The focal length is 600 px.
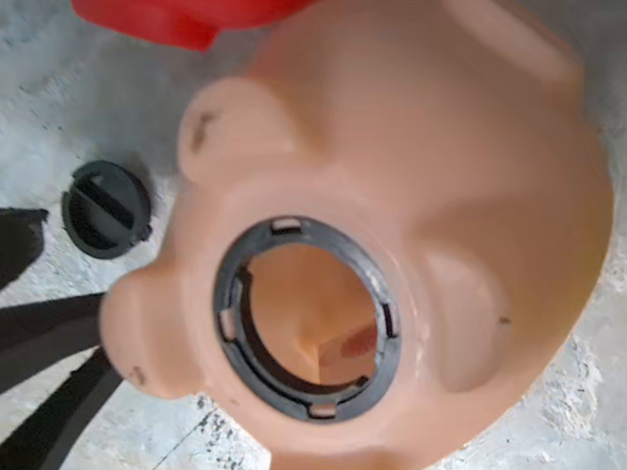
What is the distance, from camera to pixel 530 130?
11.5cm

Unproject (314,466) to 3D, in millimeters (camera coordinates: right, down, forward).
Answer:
(2, 47, 133)

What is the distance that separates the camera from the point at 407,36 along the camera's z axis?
12.0 cm

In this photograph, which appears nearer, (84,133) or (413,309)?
(413,309)

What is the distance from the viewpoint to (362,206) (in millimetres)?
112

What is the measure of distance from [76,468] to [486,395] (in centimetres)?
21.2

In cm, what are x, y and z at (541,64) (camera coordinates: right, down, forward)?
(4.9, -3.4, 12.1)

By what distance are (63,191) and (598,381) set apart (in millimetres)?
216

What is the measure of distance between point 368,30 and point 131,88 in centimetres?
14.8

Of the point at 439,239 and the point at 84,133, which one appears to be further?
the point at 84,133

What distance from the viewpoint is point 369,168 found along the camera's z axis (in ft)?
0.36

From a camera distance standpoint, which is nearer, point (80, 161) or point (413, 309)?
point (413, 309)

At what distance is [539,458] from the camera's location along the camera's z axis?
20.3 cm

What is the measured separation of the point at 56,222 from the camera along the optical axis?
0.871 ft

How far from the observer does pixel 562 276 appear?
4.61 inches

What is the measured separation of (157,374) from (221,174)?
0.05m

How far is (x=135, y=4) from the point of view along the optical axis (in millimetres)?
169

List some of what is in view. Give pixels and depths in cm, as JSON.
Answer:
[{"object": "peach-pink piggy bank", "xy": [386, 265], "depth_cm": 11.2}]
